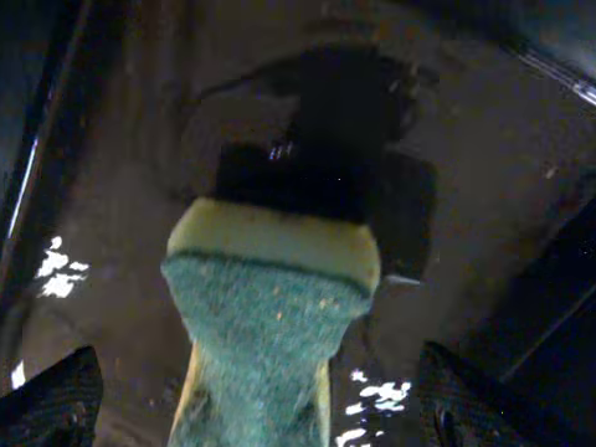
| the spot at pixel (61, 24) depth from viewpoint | 111mm |
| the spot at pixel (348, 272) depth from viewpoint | 106mm |
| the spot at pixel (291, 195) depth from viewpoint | 125mm |
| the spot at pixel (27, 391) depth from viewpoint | 67mm |
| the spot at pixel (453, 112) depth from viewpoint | 114mm |
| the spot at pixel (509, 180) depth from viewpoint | 118mm |
